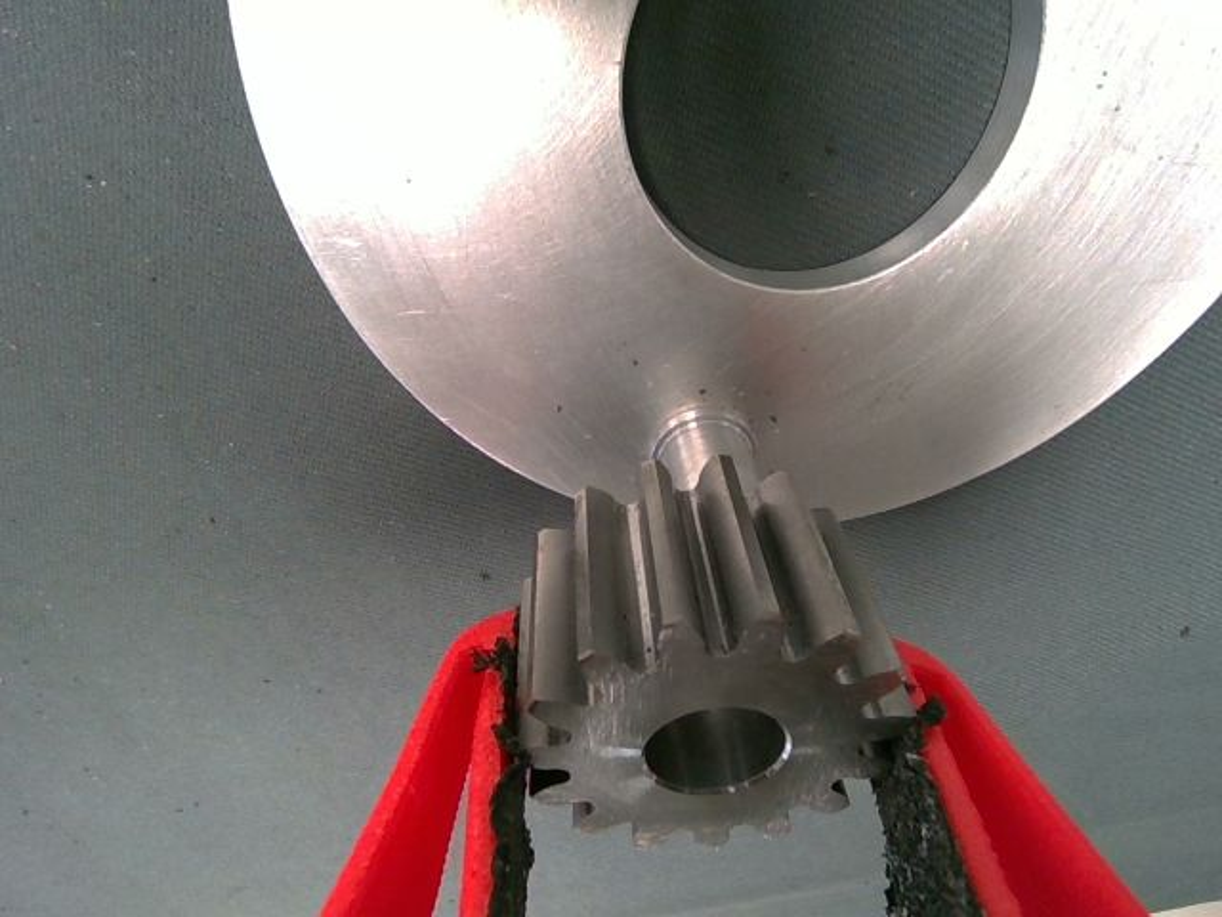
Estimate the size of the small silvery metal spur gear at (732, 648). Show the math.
Real size ≈ 3.7 cm
Endpoints: (520, 666), (889, 636)
Size in the image = sqrt((889 - 520)^2 + (666 - 636)^2) = 370 px
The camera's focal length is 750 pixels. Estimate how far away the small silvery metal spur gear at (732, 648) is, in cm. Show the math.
Distance from the camera = focal length * real size / size in the image = 750 * 3.7 / 370 = 7.5 cm
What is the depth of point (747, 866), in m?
0.21
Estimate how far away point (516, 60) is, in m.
0.08
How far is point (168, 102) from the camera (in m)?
0.09
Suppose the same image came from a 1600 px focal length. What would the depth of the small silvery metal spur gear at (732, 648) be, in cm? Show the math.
Distance from the camera = focal length * real size / size in the image = 1600 * 3.7 / 370 = 16.0 cm
